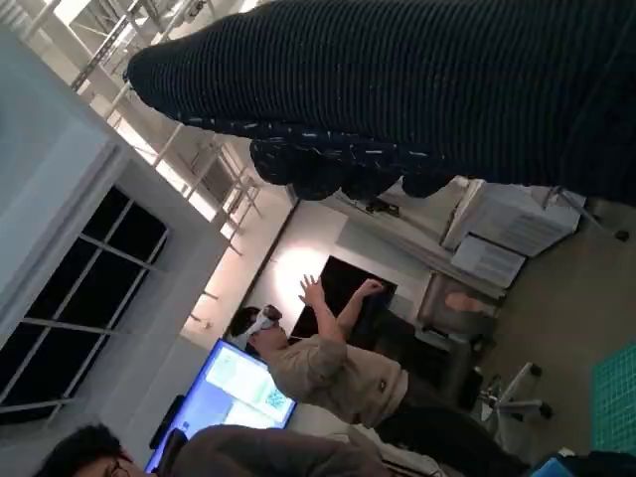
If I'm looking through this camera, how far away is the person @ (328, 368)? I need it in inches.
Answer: 52.8
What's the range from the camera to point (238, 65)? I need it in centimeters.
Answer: 7.8
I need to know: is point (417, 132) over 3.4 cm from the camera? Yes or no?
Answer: Yes
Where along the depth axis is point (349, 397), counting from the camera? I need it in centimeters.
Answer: 138.0
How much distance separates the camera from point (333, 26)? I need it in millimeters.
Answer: 70
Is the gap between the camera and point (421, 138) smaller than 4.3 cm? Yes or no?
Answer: No
